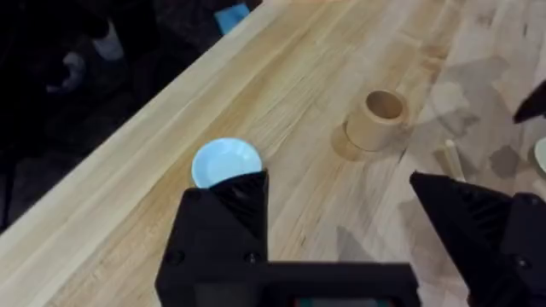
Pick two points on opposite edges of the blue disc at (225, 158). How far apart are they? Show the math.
Physical size ≈ 7.8 cm
Edge pixels: (191, 169), (255, 149)
Size in the image = √((255 − 191)² + (169 − 149)²) = 67 px
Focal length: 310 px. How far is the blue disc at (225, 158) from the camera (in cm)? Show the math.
Distance from the camera = focal length × physical size / size in the image = 310 × 7.8 / 67 = 36.1 cm
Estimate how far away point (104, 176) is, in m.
0.354
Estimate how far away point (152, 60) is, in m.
1.183
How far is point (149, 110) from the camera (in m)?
0.405
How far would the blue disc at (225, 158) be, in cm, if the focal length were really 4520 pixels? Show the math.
Distance from the camera = focal length × physical size / size in the image = 4520 × 7.8 / 67 = 526.2 cm
